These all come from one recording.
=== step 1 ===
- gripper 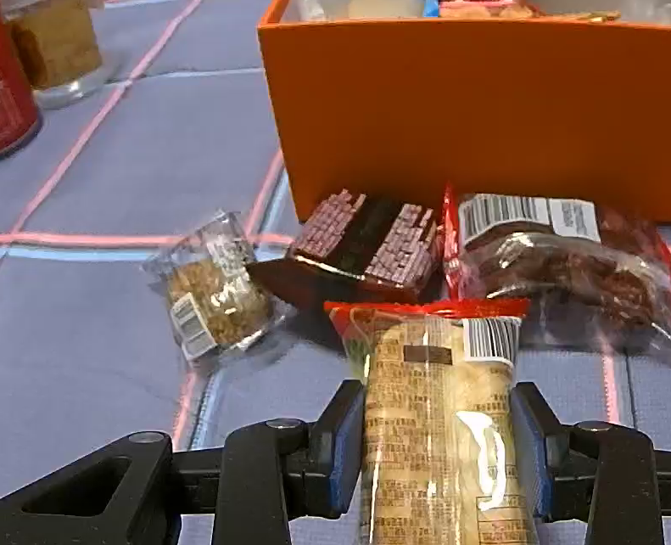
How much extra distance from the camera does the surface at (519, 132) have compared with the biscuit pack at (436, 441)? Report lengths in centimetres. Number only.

11.0

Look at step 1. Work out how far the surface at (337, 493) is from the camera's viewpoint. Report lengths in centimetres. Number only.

10.3

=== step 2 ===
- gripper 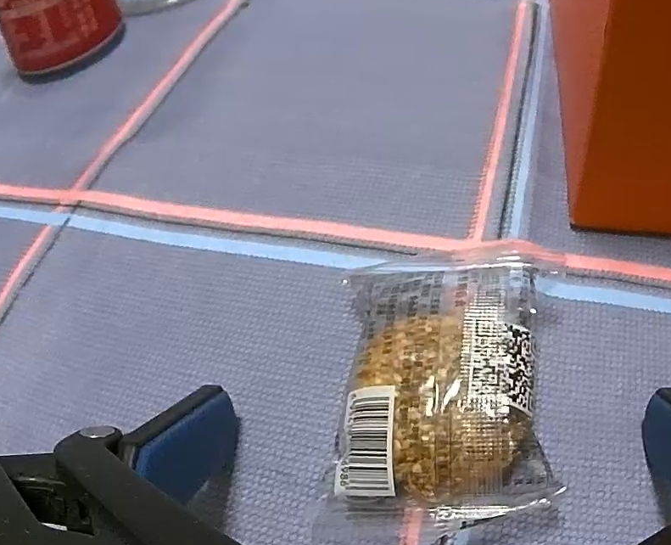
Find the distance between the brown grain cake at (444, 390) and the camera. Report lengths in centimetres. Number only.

13.4

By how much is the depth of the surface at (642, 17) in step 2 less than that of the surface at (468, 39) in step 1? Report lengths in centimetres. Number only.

9.3

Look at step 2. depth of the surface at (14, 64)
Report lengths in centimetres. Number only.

28.9

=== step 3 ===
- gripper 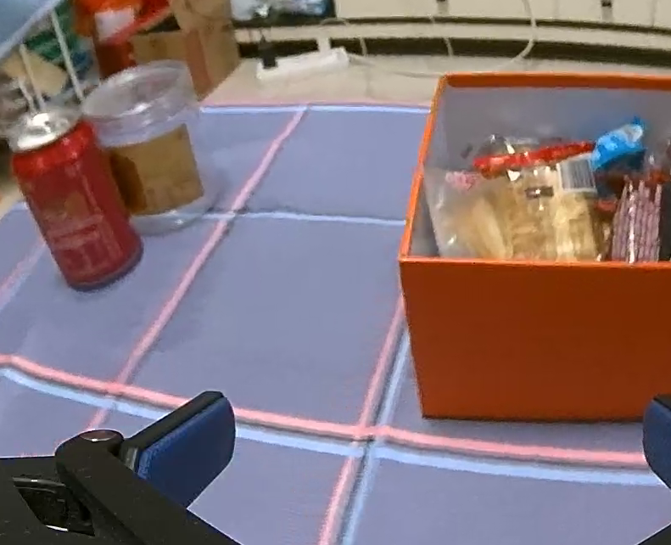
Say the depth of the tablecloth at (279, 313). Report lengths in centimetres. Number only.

38.3

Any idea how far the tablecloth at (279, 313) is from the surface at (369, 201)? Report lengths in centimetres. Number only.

11.8

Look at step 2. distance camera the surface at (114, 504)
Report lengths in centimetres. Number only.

7.9

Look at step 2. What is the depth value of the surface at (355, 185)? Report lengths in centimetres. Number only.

21.1

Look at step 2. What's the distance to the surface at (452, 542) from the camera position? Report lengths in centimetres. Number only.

13.4

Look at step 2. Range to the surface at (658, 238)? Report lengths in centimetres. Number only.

18.1

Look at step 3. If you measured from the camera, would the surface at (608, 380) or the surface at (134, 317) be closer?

surface at (608, 380)

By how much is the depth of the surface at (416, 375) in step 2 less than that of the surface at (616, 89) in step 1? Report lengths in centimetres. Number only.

8.4

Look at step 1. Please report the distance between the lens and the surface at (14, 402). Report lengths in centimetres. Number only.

25.5

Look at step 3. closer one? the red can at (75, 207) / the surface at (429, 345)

surface at (429, 345)

